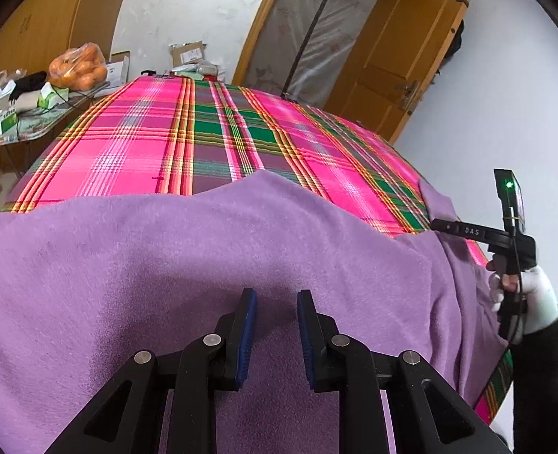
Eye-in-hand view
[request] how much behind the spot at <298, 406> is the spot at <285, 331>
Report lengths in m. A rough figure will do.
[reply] 0.03
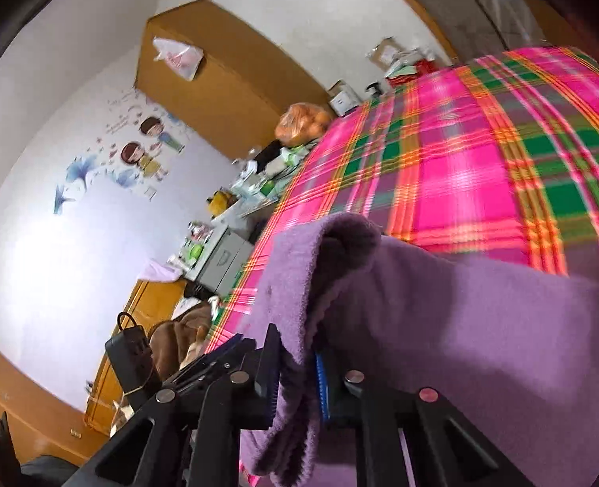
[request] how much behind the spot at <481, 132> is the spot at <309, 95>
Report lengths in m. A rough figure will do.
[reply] 1.28
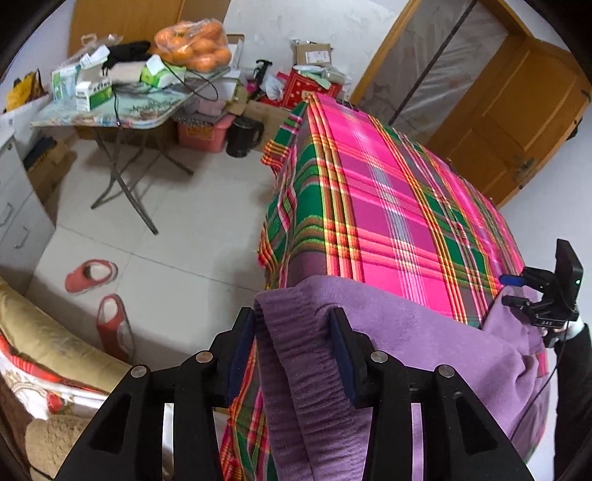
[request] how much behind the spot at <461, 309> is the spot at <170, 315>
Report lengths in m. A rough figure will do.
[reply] 0.52
